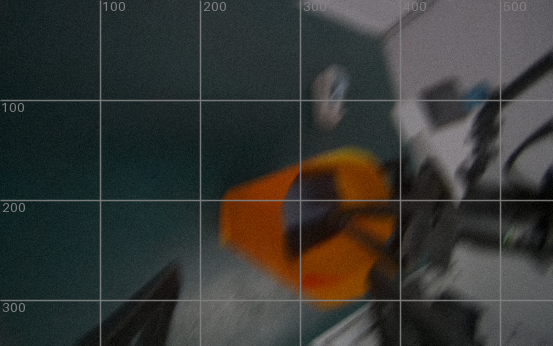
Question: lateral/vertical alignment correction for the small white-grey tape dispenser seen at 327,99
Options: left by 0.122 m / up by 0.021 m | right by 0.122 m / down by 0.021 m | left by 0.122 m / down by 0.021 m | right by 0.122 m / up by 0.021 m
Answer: right by 0.122 m / up by 0.021 m

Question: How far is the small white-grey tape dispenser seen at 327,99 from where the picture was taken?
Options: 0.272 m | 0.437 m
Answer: 0.437 m

